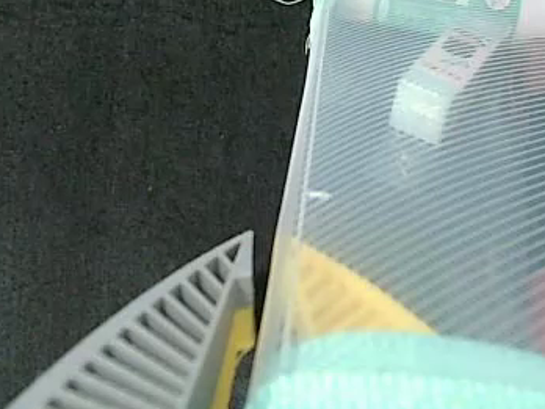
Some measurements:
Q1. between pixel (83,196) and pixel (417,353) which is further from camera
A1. pixel (83,196)

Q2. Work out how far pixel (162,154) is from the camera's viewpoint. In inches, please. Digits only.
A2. 12.0

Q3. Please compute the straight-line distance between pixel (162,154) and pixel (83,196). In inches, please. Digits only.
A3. 1.5

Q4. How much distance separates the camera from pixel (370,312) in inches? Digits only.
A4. 4.2

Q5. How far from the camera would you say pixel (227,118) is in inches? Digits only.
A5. 12.0

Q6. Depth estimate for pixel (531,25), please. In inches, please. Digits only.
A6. 9.9

